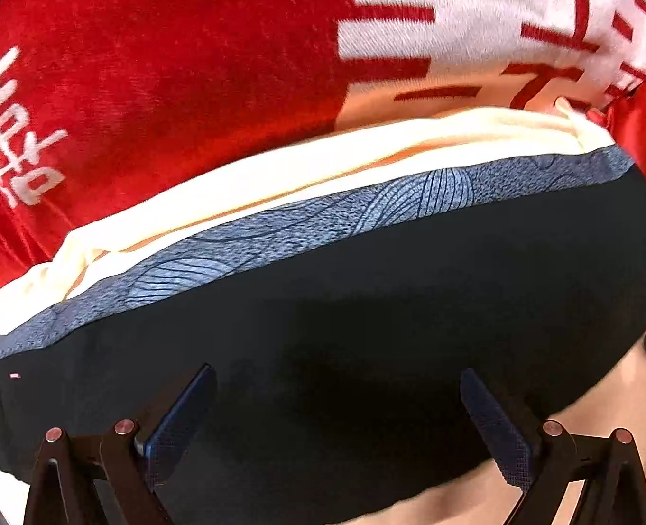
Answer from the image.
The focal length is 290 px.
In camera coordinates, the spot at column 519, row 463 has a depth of 6.0 centimeters.
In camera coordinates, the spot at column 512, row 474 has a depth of 6.2 centimeters.
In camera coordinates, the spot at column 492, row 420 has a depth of 8.1 centimeters.
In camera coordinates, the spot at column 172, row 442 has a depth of 6.8 centimeters.
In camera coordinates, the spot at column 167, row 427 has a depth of 6.6 centimeters.
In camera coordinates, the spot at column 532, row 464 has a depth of 5.5 centimeters.
